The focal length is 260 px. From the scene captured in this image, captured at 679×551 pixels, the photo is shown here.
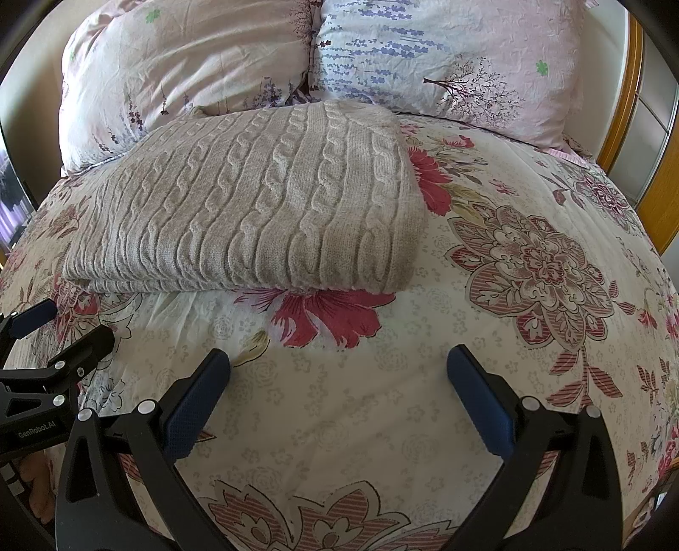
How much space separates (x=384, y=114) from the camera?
0.530 feet

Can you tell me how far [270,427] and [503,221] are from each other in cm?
20.2

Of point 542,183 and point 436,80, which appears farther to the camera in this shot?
point 436,80

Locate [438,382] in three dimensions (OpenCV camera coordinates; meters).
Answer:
(0.044, 0.047, 0.102)

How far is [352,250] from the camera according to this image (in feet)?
0.33

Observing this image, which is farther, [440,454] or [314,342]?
[314,342]

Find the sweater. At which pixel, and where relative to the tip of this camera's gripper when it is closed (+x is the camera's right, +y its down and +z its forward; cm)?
(255, 204), offset (-4.1, -7.0, -1.4)

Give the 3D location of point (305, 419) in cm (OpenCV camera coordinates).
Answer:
(-1.4, 5.9, 9.4)

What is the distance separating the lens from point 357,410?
97 mm

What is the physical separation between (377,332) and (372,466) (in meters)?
0.06

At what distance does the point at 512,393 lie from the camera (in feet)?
0.22

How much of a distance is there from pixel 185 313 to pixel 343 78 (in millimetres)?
312

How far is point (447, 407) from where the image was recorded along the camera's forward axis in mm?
95

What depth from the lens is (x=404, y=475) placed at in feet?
0.26

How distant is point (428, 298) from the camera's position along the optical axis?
5.07 inches

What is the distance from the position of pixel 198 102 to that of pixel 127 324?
0.928 feet

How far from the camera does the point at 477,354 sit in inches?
4.32

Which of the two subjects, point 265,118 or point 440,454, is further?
point 265,118
